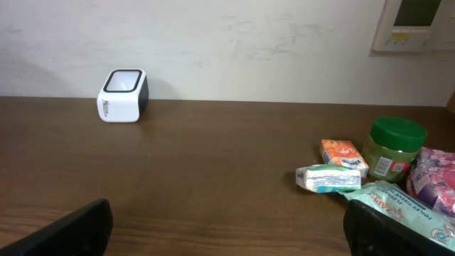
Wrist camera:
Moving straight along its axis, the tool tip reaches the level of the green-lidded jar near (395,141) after 211 mm.
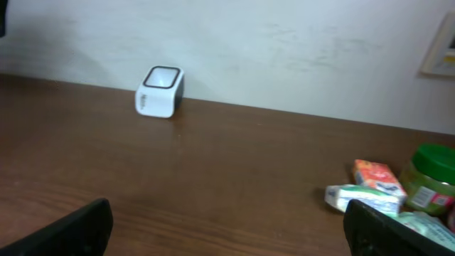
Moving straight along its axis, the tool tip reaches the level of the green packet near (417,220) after 133 mm.
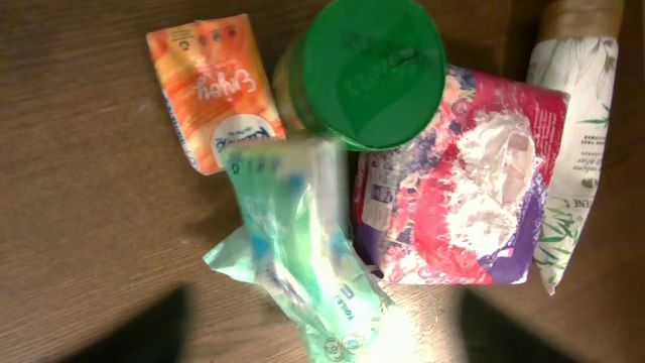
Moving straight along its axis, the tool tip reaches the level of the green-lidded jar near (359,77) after 67 mm.
